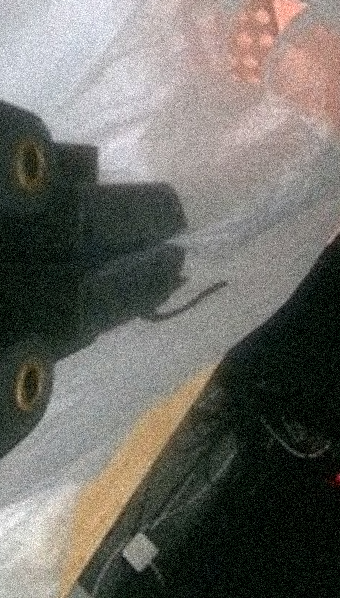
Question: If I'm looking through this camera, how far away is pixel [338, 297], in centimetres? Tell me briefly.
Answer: 147.2 centimetres.

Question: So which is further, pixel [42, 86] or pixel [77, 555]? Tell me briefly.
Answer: Farther: pixel [77, 555]

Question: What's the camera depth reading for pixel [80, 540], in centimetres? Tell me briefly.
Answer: Around 48.5 centimetres.

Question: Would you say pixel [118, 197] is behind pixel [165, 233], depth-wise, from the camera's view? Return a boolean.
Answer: false

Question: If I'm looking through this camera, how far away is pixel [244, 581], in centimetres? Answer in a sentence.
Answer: Its depth is about 176.4 centimetres.

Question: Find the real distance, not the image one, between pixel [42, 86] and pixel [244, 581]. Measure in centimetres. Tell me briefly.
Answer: About 167.5 centimetres, straight-line.

